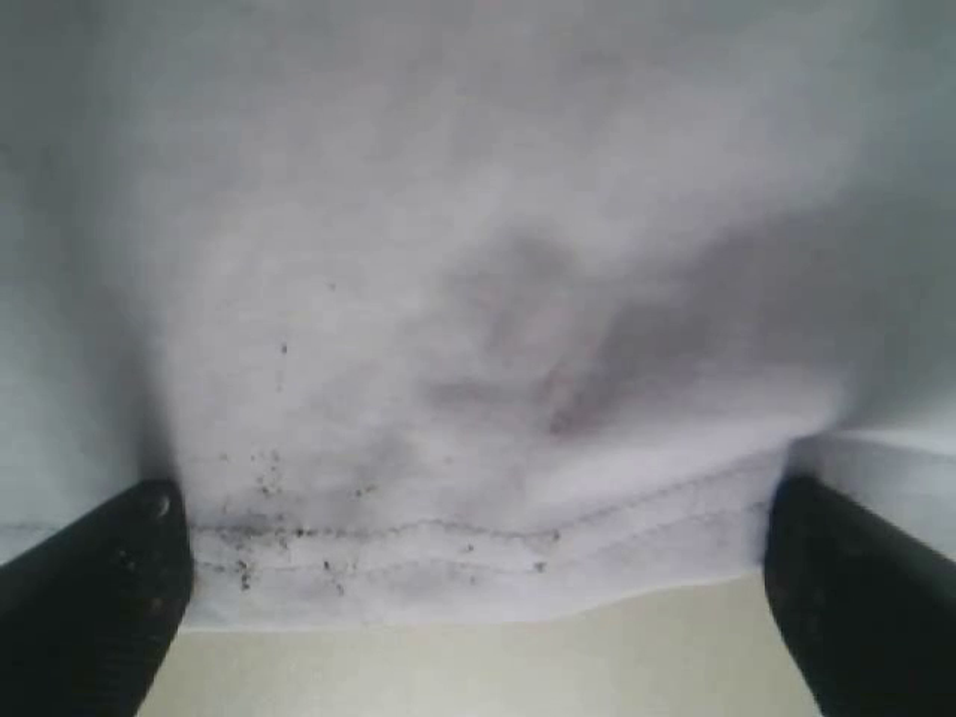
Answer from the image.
How far do the fingertips need to slide left or right to match up with the hem at pixel (448, 545)? Answer in cm. Reply in plain English. Answer: I need to move sideways to line up with the hem at pixel (448, 545), and the move is 0.6 cm to the left.
